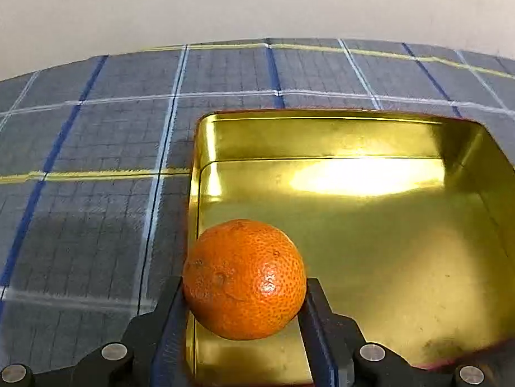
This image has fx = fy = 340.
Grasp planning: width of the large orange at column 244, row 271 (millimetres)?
approx. 38 millimetres
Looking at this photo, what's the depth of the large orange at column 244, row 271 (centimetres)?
approx. 9.9 centimetres
